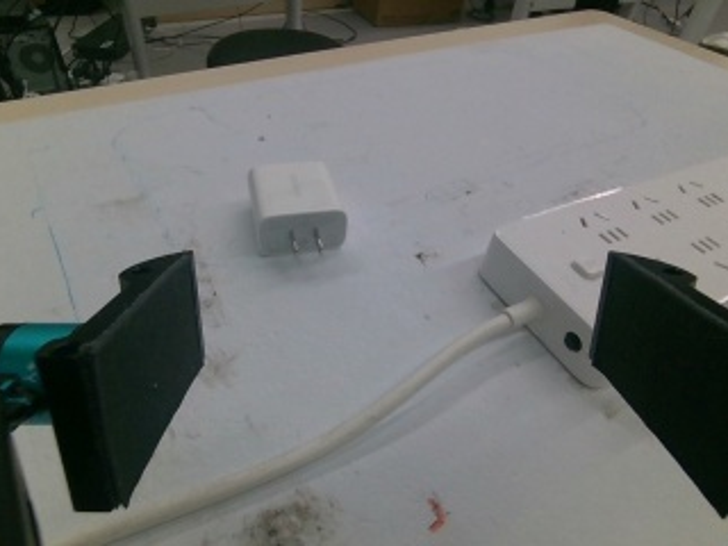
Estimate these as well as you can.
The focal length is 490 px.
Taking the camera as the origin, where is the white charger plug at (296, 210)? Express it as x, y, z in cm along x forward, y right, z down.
25.1, -2.7, -3.1
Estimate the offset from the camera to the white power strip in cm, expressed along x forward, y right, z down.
27.4, 20.5, -2.9
